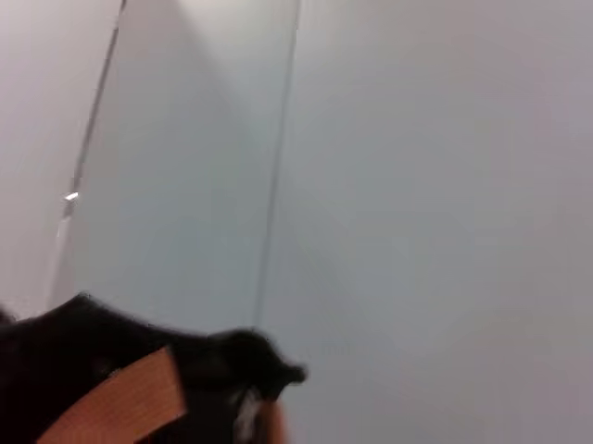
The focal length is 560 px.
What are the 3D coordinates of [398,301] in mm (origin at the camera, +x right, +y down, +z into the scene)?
(95, 77, 555)

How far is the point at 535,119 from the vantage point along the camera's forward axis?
0.536 metres

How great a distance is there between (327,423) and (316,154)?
0.979 feet

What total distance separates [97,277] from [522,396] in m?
0.597

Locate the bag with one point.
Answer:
[84,343]

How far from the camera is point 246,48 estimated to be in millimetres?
784

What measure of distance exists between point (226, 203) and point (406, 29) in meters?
0.304

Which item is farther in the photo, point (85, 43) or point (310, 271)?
point (85, 43)

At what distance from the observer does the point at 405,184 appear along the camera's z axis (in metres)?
0.588

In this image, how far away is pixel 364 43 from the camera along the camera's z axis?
2.199 feet

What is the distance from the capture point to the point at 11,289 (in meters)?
0.822

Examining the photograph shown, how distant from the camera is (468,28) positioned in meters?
0.601

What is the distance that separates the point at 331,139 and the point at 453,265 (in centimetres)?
21.5

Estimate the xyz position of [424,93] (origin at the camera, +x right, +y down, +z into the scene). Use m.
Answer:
(0.132, -0.140, 0.607)

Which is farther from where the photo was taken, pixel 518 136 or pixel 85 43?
pixel 85 43

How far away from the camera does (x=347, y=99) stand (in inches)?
26.00

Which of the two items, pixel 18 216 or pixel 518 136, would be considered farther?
pixel 18 216

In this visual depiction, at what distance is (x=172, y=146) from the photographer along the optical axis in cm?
83.0
